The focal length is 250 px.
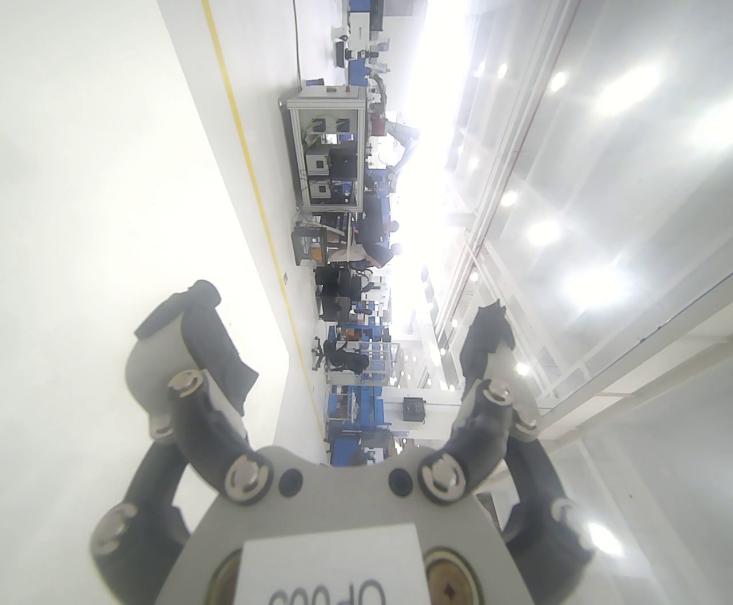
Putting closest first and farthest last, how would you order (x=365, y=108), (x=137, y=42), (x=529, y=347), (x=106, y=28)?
(x=106, y=28), (x=137, y=42), (x=365, y=108), (x=529, y=347)

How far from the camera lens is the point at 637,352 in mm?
3896

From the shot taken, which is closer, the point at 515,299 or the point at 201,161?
the point at 201,161

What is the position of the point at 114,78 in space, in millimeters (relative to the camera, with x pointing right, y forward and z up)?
(-252, 270, 235)

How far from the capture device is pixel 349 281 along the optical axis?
15.650ft

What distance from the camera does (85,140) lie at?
0.796 feet

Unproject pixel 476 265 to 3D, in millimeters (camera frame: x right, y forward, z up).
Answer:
(3253, 6681, 921)

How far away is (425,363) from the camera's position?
304.52 inches

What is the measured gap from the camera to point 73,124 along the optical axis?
23.2 cm

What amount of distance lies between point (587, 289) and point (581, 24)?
414.5 cm

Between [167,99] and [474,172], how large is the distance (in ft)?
24.61

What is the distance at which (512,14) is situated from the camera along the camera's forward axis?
4.93m

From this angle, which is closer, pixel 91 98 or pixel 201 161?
pixel 91 98

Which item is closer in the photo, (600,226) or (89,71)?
(89,71)

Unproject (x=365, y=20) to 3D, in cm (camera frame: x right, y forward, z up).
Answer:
(14.2, 290.1, 317.7)

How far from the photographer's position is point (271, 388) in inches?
30.80

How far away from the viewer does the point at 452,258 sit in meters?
7.35

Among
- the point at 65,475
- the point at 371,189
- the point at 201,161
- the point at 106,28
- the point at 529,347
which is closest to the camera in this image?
the point at 65,475

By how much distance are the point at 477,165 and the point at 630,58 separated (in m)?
2.94

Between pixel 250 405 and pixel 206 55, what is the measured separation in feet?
6.39

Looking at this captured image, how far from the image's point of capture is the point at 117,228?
27.7 cm

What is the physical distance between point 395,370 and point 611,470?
14.894 ft

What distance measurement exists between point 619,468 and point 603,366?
1625mm
